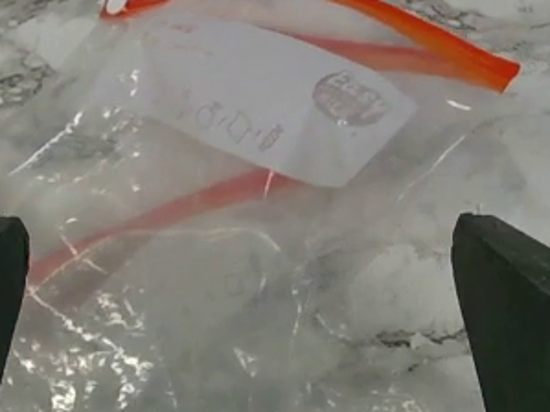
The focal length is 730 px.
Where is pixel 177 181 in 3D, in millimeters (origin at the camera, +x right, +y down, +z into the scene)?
(-54, -14, 400)

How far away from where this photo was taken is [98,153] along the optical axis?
0.412m

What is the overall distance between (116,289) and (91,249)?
0.027 m

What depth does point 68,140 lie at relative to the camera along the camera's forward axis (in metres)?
0.417

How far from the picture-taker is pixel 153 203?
402mm

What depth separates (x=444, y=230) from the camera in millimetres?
366

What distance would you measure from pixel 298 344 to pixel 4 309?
0.251 m

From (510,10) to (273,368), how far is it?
222 millimetres

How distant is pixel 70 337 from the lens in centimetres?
40.5

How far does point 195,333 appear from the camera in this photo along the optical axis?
15.32 inches

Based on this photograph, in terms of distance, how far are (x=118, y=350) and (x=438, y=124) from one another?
0.208 meters

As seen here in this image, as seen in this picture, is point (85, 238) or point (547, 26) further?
point (85, 238)

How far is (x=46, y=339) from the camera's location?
0.408 meters

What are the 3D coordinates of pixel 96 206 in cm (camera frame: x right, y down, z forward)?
(-10.0, 0.0, 40.9)

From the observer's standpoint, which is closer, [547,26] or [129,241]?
[547,26]

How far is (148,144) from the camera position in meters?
0.405

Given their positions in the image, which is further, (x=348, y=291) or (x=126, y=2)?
(x=126, y=2)

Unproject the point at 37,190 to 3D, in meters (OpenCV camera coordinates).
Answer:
(-0.137, -0.009, 0.418)

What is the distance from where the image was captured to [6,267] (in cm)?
13.9

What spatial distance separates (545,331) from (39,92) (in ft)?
1.233

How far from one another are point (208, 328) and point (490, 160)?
0.554ft
